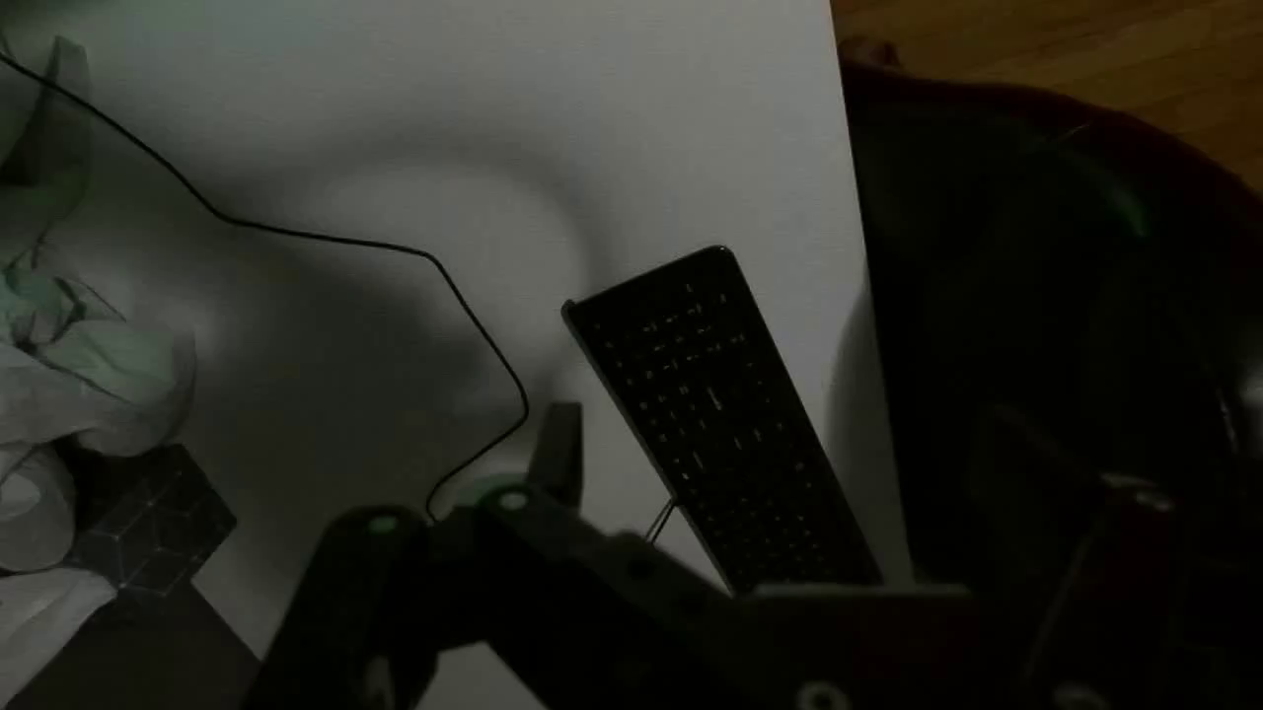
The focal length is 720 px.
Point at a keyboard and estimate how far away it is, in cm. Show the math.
Location: (709, 393)
Edge pixels: (657, 472), (802, 405)
Size in pixels = √((802 - 657)² + (472 - 405)²) = 160 px
True size ≈ 14.1 cm
Distance from the camera = focal length · true size / size in pixels = 720 · 14.1 / 160 = 63.5 cm
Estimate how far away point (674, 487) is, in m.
0.66
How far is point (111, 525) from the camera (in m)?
0.65
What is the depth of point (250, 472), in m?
0.74
